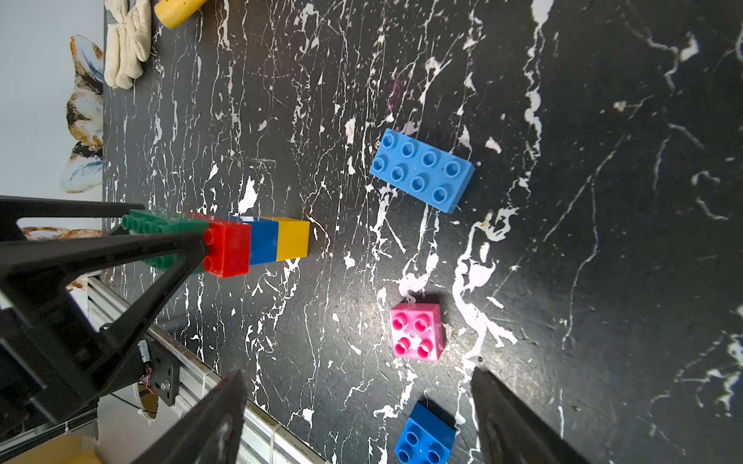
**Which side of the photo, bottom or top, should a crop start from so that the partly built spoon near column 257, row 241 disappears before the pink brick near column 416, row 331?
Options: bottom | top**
top

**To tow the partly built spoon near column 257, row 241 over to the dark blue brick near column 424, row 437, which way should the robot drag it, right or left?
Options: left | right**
right

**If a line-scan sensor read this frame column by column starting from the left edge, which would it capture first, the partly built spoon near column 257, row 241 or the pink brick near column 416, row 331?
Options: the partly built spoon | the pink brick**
the partly built spoon

